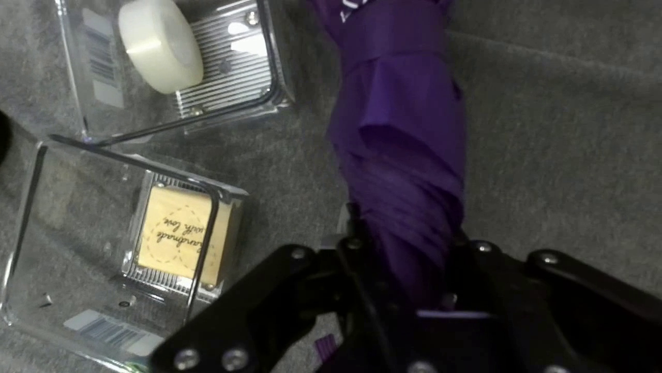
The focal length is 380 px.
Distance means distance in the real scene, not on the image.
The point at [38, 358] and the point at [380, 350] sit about 32.6 cm from each other.
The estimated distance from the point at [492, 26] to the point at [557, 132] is 7.4 cm.
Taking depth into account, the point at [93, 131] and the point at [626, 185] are 29.4 cm apart.
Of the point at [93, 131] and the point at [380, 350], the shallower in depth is the point at [380, 350].
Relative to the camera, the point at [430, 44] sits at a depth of 13.5 cm.
